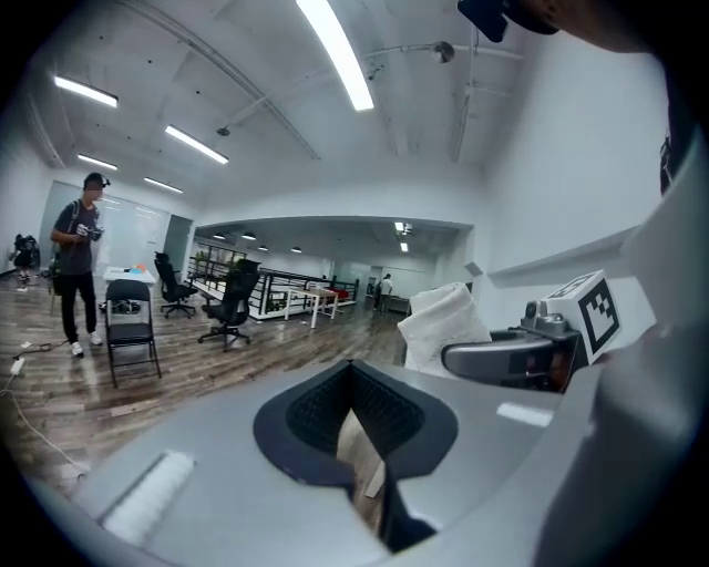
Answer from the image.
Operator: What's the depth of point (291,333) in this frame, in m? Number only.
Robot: 2.834
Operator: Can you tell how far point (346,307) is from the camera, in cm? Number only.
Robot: 580.3
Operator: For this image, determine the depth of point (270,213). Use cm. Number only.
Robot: 321.5
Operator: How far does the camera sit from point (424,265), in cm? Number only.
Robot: 530.3
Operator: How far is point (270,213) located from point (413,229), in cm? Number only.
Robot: 369.1
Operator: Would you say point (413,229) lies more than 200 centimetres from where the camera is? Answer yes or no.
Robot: yes
